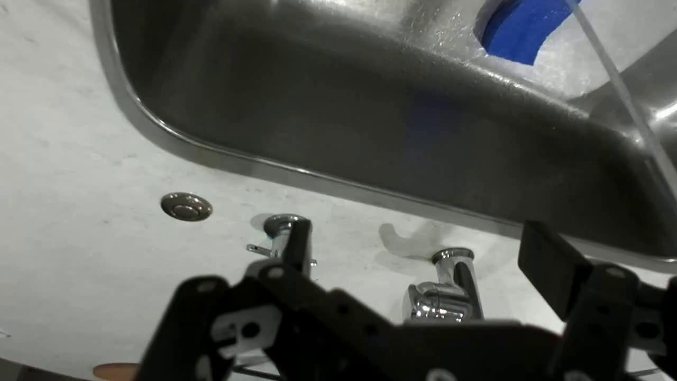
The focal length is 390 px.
Estimate the distance from the camera to pixel (355,124). Give it in inches. Round it. 17 inches
Give the pixel coordinates of a tap. (449,291)
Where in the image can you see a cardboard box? not in frame
Please report the distance between the lens and pixel (352,174). Give it in inches. Round it. 15 inches
